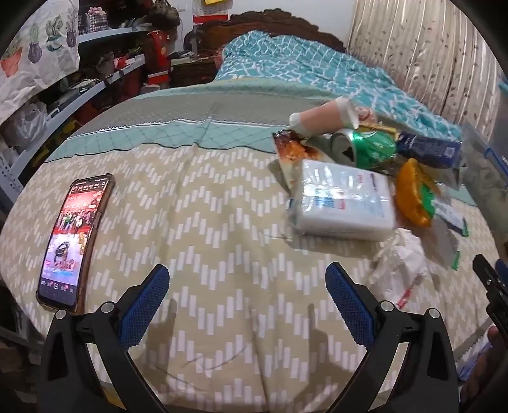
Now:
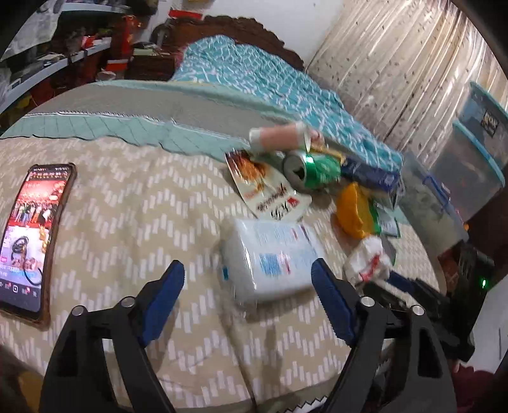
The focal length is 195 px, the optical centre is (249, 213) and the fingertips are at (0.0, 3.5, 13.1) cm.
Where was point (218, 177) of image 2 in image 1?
[258, 168]
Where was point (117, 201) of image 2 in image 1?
[152, 203]
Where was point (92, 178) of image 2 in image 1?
[128, 185]
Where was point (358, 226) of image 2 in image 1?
[418, 210]
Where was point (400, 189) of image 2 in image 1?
[462, 164]
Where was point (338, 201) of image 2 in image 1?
[397, 181]
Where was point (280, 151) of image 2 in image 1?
[326, 132]
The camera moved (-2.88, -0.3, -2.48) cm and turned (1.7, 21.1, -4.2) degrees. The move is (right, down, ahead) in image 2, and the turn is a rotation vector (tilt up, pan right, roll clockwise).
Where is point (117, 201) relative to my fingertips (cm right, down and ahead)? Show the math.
In image 1: (152, 203)
Lens distortion: too large to triangulate
Depth by eye ≈ 16.0 cm
Right of the camera ≈ -12.9 cm
Down from the camera ≈ -1.2 cm
Offset = (right, down, depth) − fingertips = (-12.9, -1.2, 16.0) − (0.0, 3.5, 13.1) = (-12.9, -4.7, 2.9) cm
Would the fingertips close on that exact spot? no
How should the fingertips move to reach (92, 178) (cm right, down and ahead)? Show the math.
In image 1: (128, 185)
Lens distortion: too large to triangulate
Depth by eye ≈ 15.8 cm
Right of the camera ≈ -17.0 cm
Down from the camera ≈ -3.8 cm
Offset = (right, down, depth) − fingertips = (-17.0, -3.8, 15.8) − (0.0, 3.5, 13.1) = (-17.0, -7.3, 2.7) cm
Would the fingertips close on that exact spot? no
